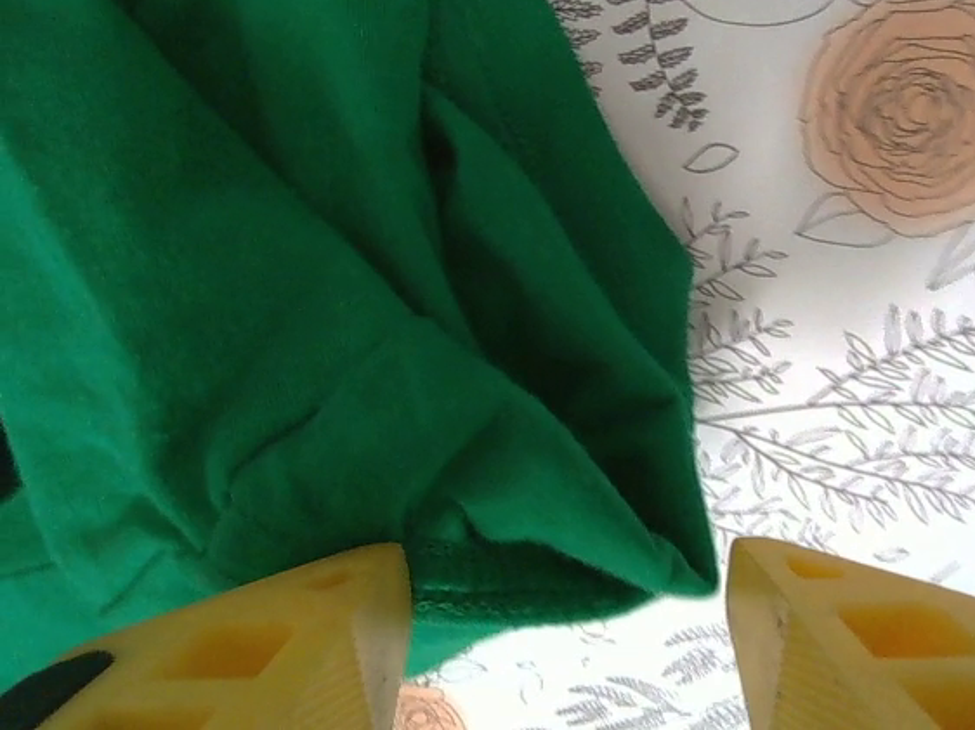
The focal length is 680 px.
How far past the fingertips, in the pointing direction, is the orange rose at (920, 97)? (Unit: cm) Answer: approximately 4.8 centimetres
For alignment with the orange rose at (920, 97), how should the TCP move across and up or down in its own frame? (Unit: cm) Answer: 6.0 centimetres right, 5.7 centimetres up
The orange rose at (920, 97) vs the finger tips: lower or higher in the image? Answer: higher
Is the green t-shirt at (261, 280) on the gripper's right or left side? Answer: left
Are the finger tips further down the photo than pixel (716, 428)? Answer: yes
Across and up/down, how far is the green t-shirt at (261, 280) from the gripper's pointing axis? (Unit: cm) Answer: 4.1 centimetres left, 3.7 centimetres up
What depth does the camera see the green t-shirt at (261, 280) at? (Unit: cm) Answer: approximately 9.1 centimetres
